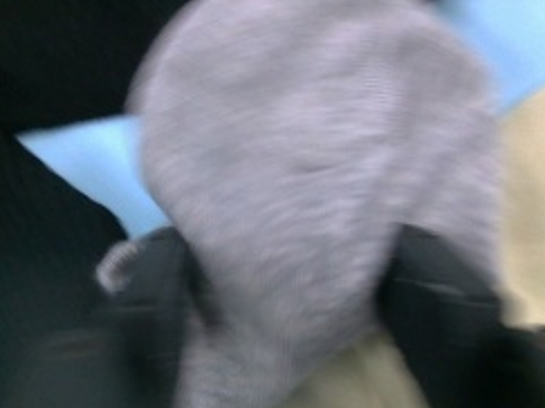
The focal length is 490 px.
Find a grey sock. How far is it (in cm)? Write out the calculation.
Location: (312, 104)
Edge pixels: (166, 212), (499, 164)
Apparent size = sqrt((499 - 166)**2 + (212 - 164)**2) = 336 px
Real size ~ 6.0 cm
Depth = focal length * real size / apparent size = 490 * 6.0 / 336 = 8.8 cm
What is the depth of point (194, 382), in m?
0.085
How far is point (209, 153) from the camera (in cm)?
8.8
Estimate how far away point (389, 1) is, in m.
0.088
